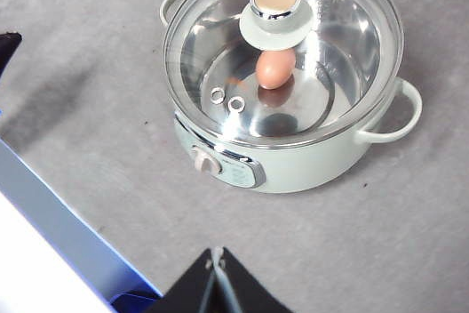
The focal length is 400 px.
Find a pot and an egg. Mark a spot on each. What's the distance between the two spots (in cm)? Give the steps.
Pot: at (307, 164), depth ~ 39.3 cm
Egg: at (275, 68), depth ~ 45.6 cm
Difference in the image plane ~ 11.4 cm
Depth difference = 45.6 - 39.3 = 6.3 cm
Total distance = sqrt(difference in the image plane**2 + depth difference**2) = sqrt(11.4**2 + 6.3**2) = 13.0 cm
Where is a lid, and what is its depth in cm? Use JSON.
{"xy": [324, 48], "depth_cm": 48.0}
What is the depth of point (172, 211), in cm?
50.2
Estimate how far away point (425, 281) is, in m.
0.430
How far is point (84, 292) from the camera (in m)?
0.485
